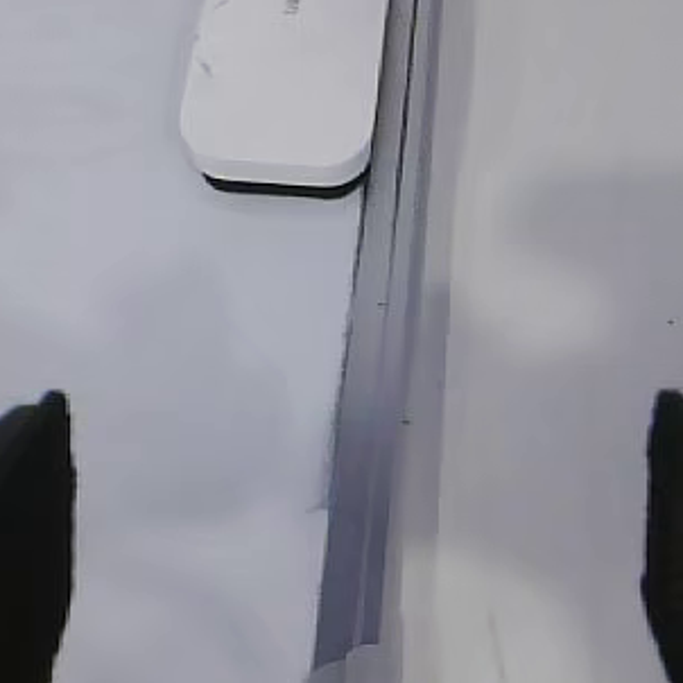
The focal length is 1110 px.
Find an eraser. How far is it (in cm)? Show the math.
Location: (288, 39)
Opposite edges: (198, 22), (383, 43)
Size in the image = √((383 - 198)² + (43 - 22)²) = 186 px
Actual size ≈ 6.1 cm
Depth = focal length · actual size / size in the image = 1110 · 6.1 / 186 = 36.4 cm
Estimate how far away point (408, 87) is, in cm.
39.9
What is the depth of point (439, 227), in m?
0.374
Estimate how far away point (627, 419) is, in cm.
33.6
